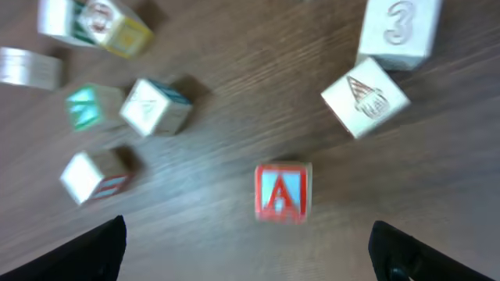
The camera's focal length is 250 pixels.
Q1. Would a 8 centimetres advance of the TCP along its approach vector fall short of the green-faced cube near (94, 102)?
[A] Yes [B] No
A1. [A]

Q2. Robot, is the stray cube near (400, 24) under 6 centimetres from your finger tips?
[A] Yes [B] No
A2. [B]

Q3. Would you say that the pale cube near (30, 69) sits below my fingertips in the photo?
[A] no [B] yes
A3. [A]

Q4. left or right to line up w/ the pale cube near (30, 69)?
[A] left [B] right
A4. [A]

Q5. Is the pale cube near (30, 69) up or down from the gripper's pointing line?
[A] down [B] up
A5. [B]

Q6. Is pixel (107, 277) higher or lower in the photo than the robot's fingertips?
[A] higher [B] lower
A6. [B]

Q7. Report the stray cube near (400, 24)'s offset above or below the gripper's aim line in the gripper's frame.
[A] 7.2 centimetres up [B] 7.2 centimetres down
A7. [A]

